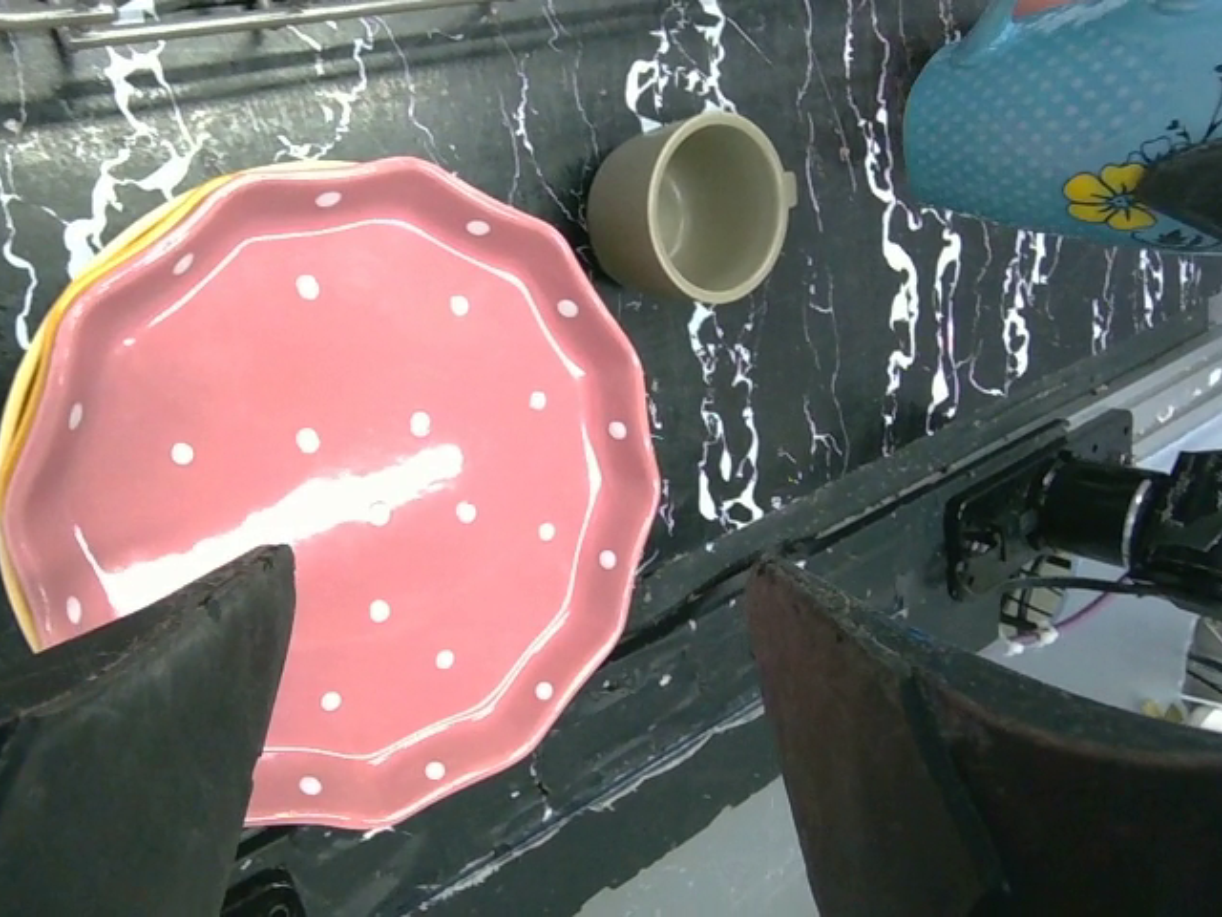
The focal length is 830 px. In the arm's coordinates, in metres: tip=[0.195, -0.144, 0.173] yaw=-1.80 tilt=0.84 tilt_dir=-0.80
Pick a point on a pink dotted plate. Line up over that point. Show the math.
Pink dotted plate: pixel (327, 478)
Going straight down, the gripper lands at: (325, 460)
Error right in the image ≈ 0.000 m
Error up in the image ≈ -0.005 m
Image right, in the arm's axes = (cos(yaw), sin(yaw)) = (cos(-1.80), sin(-1.80)) = (-0.227, -0.974)
Image up, in the arm's axes = (-sin(yaw), cos(yaw)) = (0.974, -0.227)
Move = error right × image right + error up × image up = 0.000 × (-0.227, -0.974) + (-0.005) × (0.974, -0.227) = (-0.005, 0.001) m
Goal = tip + move = (0.195, -0.144) + (-0.005, 0.001) = (0.190, -0.143) m
Distance to move = √((-0.005)² + 0.001²) = 0.005 m
Lined up to begin with (within 0.02 m)? 0.005 < 0.02, so yes
